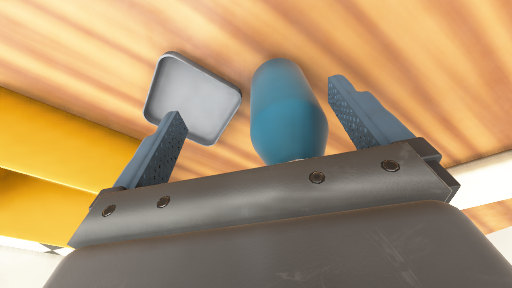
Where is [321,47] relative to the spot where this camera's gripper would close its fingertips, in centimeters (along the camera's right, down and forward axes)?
(7.5, -7.8, 6.9)

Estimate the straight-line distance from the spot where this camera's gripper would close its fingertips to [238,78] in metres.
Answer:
0.105

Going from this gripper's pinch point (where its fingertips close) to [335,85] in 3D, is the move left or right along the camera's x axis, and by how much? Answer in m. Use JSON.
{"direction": "right", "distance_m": 0.053}

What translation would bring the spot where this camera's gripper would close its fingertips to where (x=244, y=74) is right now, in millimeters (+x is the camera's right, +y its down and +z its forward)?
(-11, -54, 87)

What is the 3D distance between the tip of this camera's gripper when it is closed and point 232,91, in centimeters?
10.9

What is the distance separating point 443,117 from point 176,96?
368mm

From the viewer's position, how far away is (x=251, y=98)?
198 mm

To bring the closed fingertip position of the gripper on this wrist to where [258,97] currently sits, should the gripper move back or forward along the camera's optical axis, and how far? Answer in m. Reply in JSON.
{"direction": "forward", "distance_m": 0.024}

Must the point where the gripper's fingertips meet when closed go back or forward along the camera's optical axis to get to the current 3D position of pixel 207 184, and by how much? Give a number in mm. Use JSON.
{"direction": "back", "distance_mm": 82}

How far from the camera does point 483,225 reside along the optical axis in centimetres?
48.7

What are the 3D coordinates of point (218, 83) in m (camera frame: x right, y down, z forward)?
(-0.046, -0.074, 0.242)

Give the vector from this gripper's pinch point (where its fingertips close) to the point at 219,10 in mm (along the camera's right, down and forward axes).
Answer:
(-33, -103, 46)

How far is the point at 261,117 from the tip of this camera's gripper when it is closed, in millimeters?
11

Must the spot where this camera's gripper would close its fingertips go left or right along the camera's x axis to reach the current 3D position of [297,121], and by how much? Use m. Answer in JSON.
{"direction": "right", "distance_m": 0.032}

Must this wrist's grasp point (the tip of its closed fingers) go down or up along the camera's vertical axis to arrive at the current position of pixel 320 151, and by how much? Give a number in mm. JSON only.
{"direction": "down", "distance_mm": 34}

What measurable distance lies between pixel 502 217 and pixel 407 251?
706 mm

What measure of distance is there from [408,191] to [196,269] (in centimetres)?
5.6

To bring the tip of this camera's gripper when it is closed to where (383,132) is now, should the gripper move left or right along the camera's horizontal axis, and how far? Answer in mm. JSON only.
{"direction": "right", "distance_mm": 57}

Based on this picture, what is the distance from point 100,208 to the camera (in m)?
0.071

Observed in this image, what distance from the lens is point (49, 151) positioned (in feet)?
0.723
